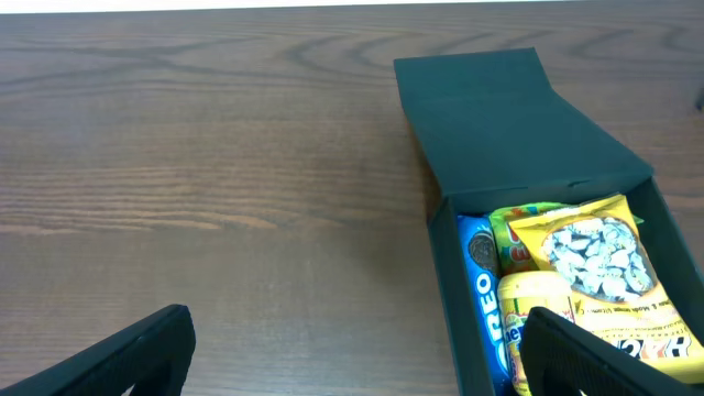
**Camera-to-point at (408, 341) range? Give it in mm. No need to be exact.**
Around 344 millimeters

**Give me the range from the camera to the point at (207, 188). Give it in mm. No need to be exact.**
Around 410 millimeters

**The point at (35, 84) or the point at (474, 216): which one is nearer the camera?**
The point at (474, 216)

